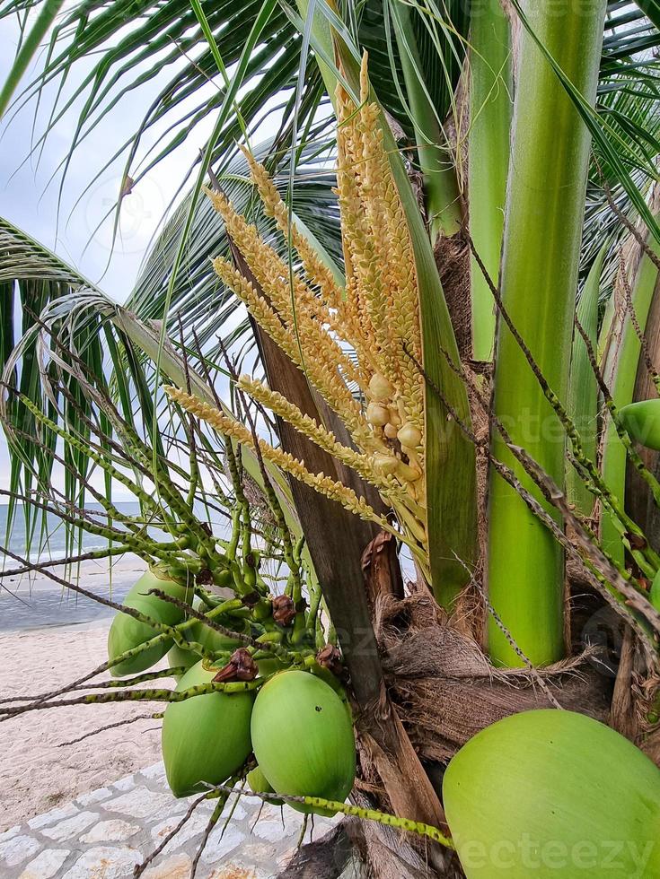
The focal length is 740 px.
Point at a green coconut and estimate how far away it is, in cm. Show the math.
Pixel: (303, 737)
Endpoints: (280, 673), (330, 813)
Apparent size = √((330 - 280)² + (813 - 673)²) = 149 px
Real size ≈ 22.5 cm
Distance from the camera = focal length · real size / apparent size = 740 · 22.5 / 149 = 111.7 cm
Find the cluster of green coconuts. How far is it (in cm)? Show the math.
Pixel: (241, 718)
Endpoints: (113, 620), (348, 792)
Apparent size = √((348 - 113)² + (792 - 620)²) = 291 px
Real size ≈ 46.6 cm
Distance from the camera = focal length · real size / apparent size = 740 · 46.6 / 291 = 118.5 cm
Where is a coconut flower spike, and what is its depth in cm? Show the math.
Pixel: (344, 326)
Endpoints: (337, 92), (423, 566)
Apparent size = √((423 - 337)² + (566 - 92)²) = 482 px
Real size ≈ 79.0 cm
Distance from the camera = focal length · real size / apparent size = 740 · 79.0 / 482 = 121.3 cm
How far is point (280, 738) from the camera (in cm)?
109.8
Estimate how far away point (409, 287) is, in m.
1.17
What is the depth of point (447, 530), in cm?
126.2
